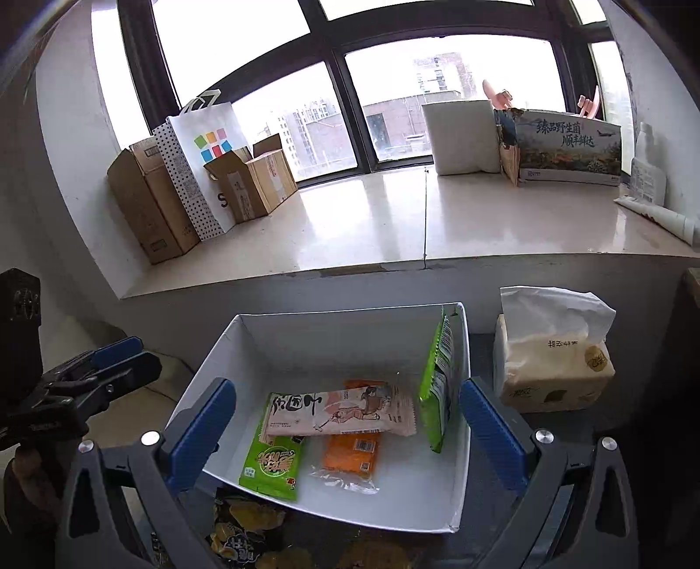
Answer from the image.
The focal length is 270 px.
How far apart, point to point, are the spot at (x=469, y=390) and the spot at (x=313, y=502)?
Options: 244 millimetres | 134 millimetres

244 millimetres

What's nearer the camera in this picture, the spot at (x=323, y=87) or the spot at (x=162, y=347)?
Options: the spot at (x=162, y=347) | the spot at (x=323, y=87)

the spot at (x=323, y=87)

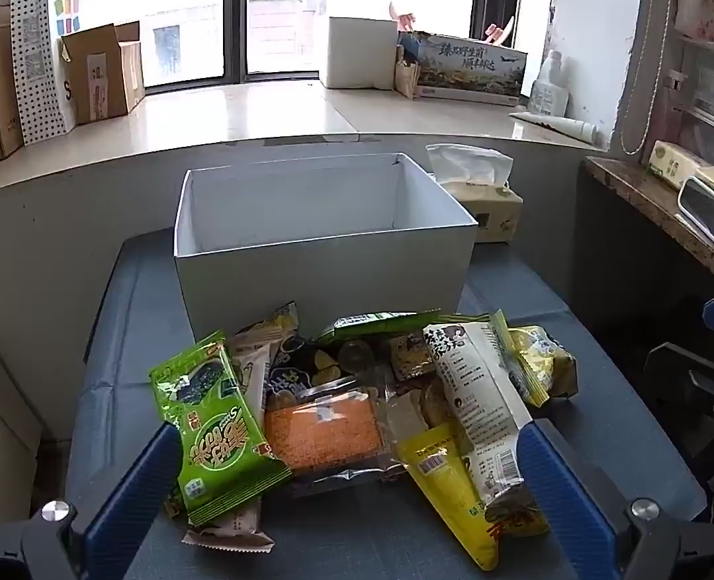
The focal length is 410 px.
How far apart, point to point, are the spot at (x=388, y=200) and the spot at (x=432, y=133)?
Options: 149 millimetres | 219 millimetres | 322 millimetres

149 millimetres

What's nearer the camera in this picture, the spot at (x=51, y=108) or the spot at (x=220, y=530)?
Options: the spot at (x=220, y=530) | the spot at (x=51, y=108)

the spot at (x=220, y=530)

